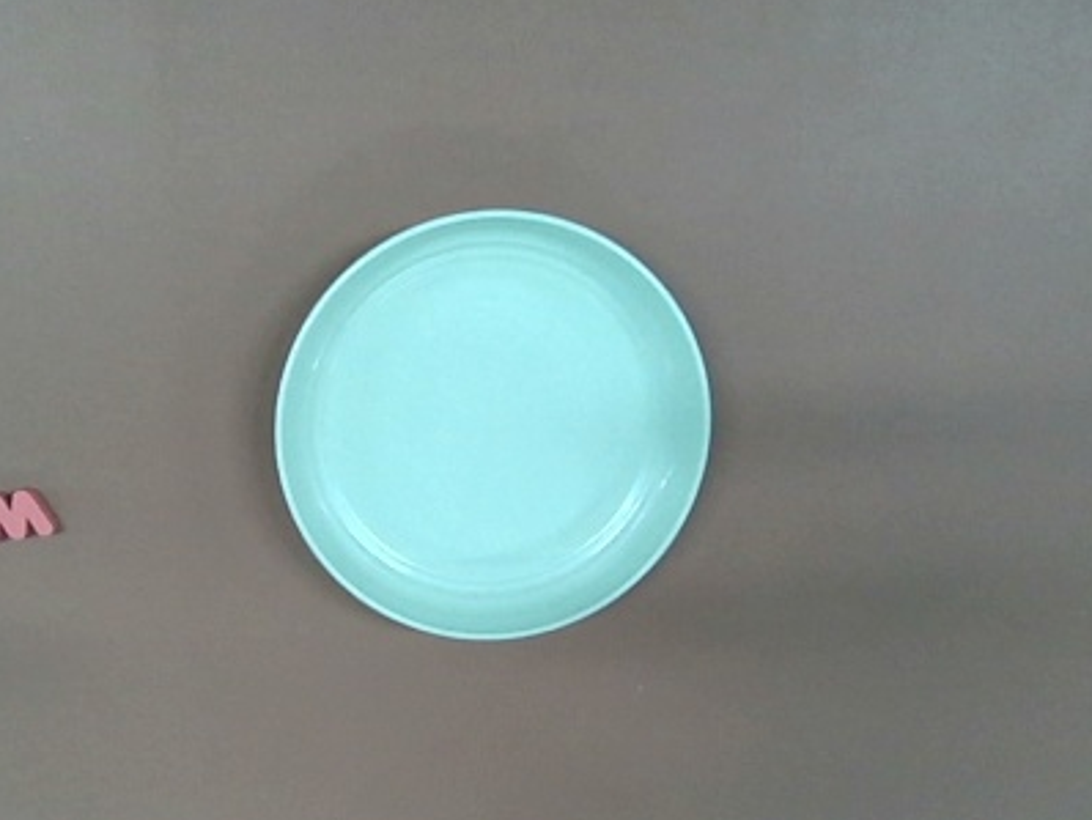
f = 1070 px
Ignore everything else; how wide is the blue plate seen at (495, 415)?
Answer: 19.7 cm.
